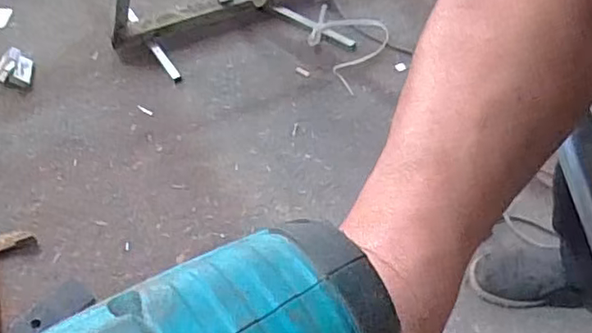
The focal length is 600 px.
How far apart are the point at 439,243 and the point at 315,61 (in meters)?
1.26

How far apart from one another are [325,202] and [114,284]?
42.7cm

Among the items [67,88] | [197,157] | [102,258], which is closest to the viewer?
[102,258]

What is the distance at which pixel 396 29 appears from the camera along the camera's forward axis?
1.50m

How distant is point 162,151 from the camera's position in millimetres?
1289

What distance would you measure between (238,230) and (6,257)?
438mm

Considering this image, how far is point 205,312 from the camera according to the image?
110mm

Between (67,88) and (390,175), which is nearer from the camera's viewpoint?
(390,175)

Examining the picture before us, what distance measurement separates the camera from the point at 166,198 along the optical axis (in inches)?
47.36

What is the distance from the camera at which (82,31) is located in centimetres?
157.6

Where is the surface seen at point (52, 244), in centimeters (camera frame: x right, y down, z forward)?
(-46.5, 14.8, 114.5)

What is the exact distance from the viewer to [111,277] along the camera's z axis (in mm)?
1111

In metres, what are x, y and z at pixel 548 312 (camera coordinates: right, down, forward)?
(0.428, 0.249, 1.021)

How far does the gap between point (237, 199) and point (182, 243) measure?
5.37 inches

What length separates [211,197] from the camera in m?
1.20

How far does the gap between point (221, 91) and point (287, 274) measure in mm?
1316

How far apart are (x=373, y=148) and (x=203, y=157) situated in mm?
362

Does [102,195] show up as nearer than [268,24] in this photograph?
Yes

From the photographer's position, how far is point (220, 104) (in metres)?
1.37

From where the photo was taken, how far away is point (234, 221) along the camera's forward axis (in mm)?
1171

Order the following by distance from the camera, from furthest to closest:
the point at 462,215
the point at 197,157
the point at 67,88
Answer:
the point at 67,88 > the point at 197,157 > the point at 462,215

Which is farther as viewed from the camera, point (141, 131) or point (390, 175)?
point (141, 131)

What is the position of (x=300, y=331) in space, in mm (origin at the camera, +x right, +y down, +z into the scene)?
(1, 31, 111)
